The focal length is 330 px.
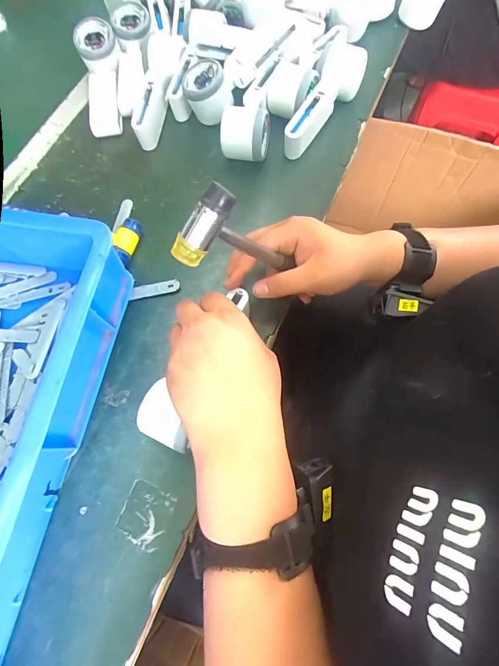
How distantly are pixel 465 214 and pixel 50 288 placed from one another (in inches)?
43.11

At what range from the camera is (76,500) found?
32.7 centimetres

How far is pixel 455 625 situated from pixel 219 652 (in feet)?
0.483

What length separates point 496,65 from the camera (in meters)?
0.765

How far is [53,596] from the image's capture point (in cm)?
30.1

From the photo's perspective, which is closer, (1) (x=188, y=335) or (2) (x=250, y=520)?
(2) (x=250, y=520)

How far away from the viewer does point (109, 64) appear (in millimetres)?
482

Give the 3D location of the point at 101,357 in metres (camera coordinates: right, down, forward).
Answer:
(-0.158, 0.027, 0.353)

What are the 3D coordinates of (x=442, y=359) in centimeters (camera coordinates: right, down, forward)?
(16.5, 2.3, 28.2)

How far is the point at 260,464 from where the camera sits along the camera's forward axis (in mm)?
219

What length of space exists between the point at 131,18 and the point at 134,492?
2.091ft

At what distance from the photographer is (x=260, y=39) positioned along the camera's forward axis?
0.469 meters

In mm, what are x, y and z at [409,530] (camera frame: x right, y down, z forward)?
(91, 113, 189)

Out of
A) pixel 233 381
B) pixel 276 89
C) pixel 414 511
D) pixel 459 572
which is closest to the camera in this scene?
pixel 459 572

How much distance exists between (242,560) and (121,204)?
0.421 meters

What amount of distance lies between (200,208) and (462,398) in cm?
23.2

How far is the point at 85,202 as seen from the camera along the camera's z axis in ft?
1.450

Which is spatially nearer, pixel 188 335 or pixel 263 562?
pixel 263 562

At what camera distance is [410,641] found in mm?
160

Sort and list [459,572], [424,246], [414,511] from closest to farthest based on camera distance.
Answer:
[459,572], [414,511], [424,246]

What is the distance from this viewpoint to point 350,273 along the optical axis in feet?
1.047

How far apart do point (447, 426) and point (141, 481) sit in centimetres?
27.7

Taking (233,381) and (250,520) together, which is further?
(233,381)
